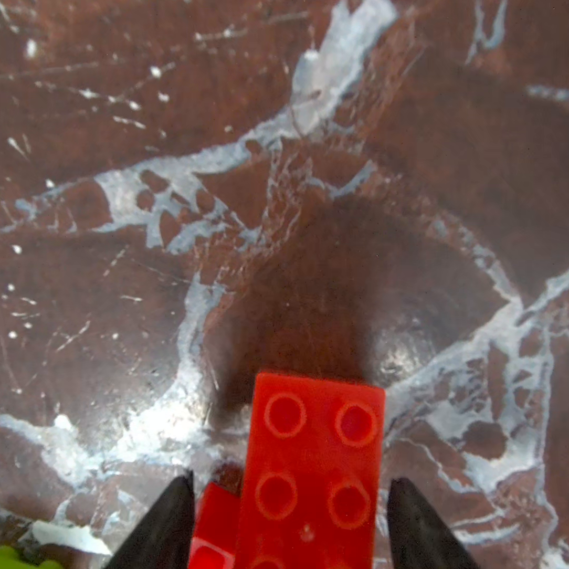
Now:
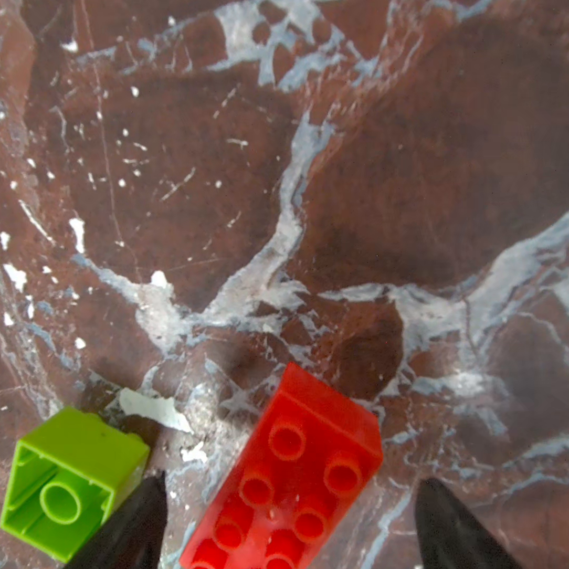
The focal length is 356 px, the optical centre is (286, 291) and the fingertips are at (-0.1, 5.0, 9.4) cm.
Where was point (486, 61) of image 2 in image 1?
[358, 234]
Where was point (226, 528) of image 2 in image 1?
out of view
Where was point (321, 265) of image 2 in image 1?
[223, 405]
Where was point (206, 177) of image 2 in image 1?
[102, 329]
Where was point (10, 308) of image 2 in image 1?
out of view
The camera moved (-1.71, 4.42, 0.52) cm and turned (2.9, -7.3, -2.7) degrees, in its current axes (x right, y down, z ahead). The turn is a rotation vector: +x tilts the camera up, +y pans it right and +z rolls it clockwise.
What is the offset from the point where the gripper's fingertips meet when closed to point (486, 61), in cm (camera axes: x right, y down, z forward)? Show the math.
Match in image 1: (358, 234)
Lens distortion: small
Corrected for the turn = (358, 234) rotated by (-2.9, 7.3, 2.7) degrees = (408, 255)
Shift in y = 255 - 61 = 194 px
Pixels from centre = 255 - 291 = -36 px
Depth = (focal length · move down - pixels from centre · move ahead) / shift = (356 · 4.42 - (-36) · 0.52) / 194 = (1573.52 - (-18.72)) / 194 = 1592.24 / 194 = 8.2 cm
Right of the camera ≈ 4.7 cm
Down from the camera ≈ -5.0 cm
From the fingertips = (right, down, depth) - fingertips = (4.7, -5.0, 8.2) - (-0.1, 5.0, 9.4) = (4.8, -10.0, -1.2) cm
Would closing now pinch that exact spot? no
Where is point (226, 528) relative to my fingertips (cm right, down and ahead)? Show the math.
Match in image 1: out of view, so can't triangulate
Estimated depth ≈ 9.8 cm
Right of the camera ≈ -1.6 cm
Down from the camera ≈ 6.1 cm
From the fingertips = (right, down, depth) - fingertips = (-1.6, 6.1, 9.8) - (-0.1, 5.0, 9.4) = (-1.5, 1.1, 0.4) cm
Would closing now pinch that exact spot? maybe
